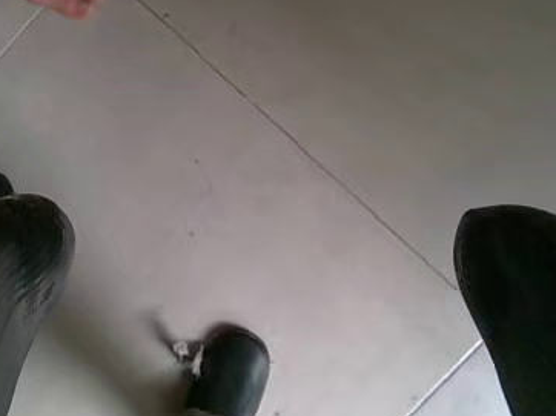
Depth estimate for the surface at [132, 80], please. Use centimetres. about 63.9 centimeters
how far away is the surface at [168, 118] from the camera in this shot
Use centimetres. about 64.0 centimeters
i need the depth for the surface at [151, 381]
Use centimetres. about 63.6 centimeters
